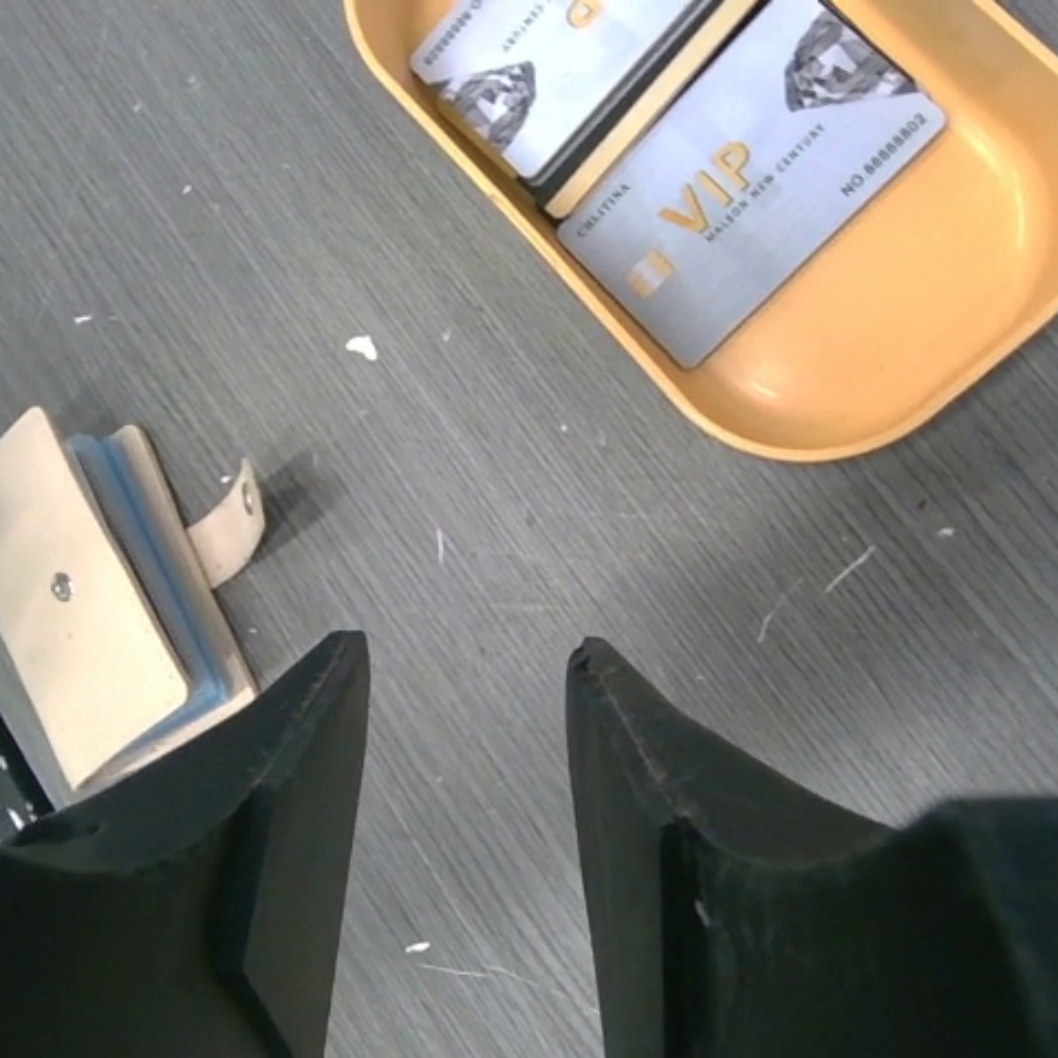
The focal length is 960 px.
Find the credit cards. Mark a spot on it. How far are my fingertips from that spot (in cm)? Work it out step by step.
Where the fingertips would meet: pixel (460, 656), depth: about 14.9 cm
Credit cards: pixel (748, 188), depth: about 24.3 cm
Forward = object depth - fingertip depth = 24.3 - 14.9 = 9.4 cm
Right of the fingertips: about 7.2 cm
Down from the fingertips: about -10.8 cm
Straight-line distance = sqrt(forward^2 + right^2 + down^2) = sqrt(9.4^2 + 7.2^2 + (-10.8)^2) = 16.0 cm
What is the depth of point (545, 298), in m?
0.269
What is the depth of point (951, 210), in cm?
23.1
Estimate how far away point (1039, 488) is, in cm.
23.1
